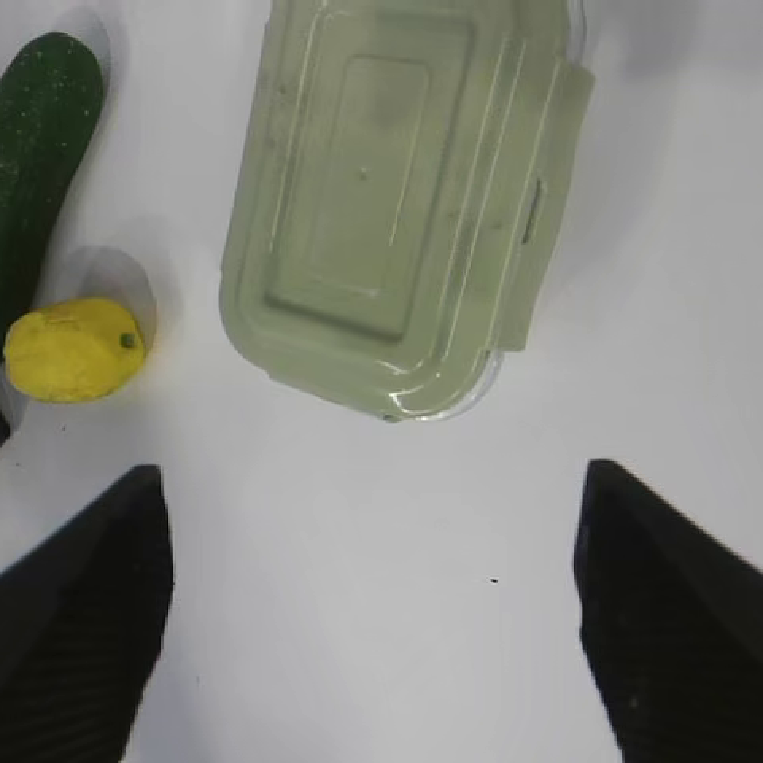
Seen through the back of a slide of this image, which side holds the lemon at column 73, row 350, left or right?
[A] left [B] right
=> [B]
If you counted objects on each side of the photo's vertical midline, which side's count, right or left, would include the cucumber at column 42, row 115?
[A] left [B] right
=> [A]
